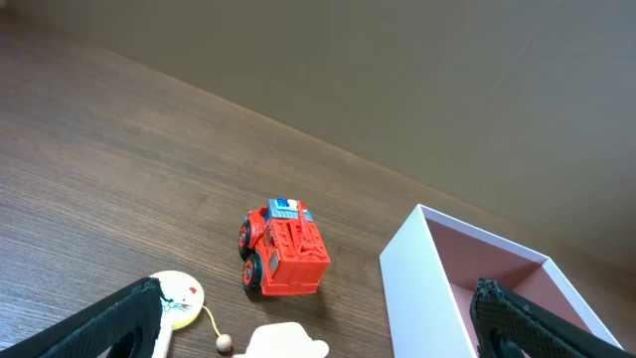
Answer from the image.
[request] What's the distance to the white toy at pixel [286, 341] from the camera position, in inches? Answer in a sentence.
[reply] The white toy at pixel [286, 341] appears at a camera distance of 8.7 inches.
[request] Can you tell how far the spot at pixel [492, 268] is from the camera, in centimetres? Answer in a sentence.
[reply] Looking through the camera, the spot at pixel [492, 268] is about 40.7 centimetres away.
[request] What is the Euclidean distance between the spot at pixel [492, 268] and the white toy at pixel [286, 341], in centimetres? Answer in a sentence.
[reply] As the crow flies, the spot at pixel [492, 268] to the white toy at pixel [286, 341] is 30.6 centimetres.
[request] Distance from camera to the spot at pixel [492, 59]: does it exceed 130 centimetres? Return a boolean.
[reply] False
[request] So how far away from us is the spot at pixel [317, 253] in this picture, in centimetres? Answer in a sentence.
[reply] From the lens, the spot at pixel [317, 253] is about 26.7 centimetres away.
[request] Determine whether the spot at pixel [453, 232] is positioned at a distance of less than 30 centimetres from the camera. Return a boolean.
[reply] False
